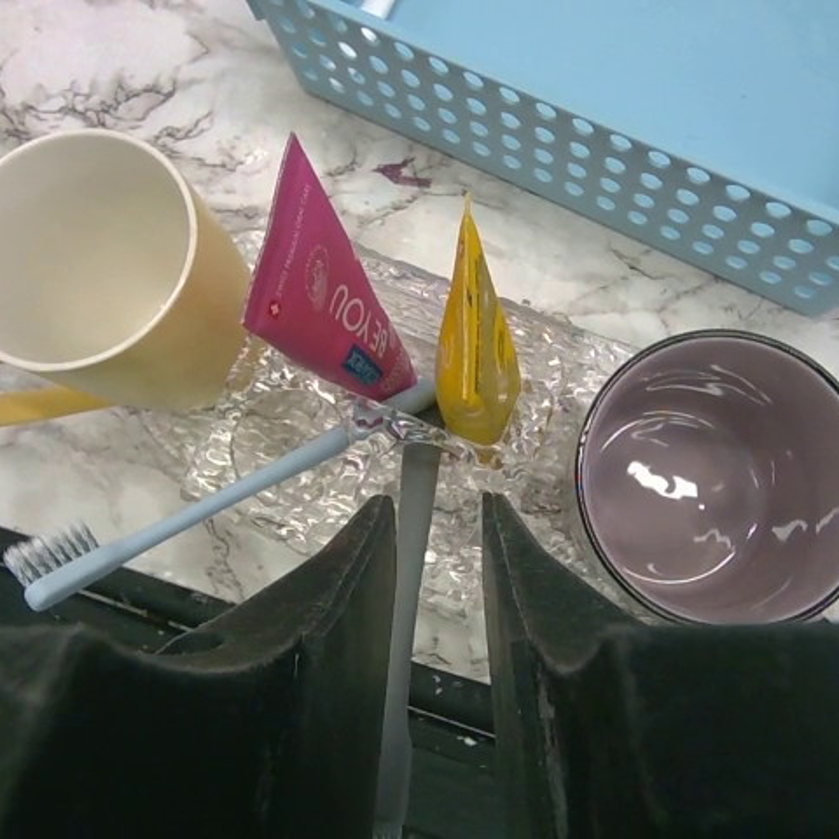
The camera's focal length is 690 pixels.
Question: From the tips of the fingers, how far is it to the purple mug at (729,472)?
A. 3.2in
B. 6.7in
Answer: B

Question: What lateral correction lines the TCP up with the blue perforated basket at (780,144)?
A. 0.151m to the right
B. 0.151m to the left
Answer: A

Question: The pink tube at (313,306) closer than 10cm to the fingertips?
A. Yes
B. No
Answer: A

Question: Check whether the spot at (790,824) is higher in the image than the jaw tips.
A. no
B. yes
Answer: A

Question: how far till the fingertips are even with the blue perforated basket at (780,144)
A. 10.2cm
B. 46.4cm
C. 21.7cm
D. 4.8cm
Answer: C

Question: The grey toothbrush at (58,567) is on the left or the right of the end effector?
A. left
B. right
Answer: A

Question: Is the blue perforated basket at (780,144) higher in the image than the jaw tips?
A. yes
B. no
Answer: A

